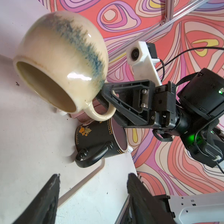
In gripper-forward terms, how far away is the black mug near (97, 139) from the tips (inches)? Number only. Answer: 7.0
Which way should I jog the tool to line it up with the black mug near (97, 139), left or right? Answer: right
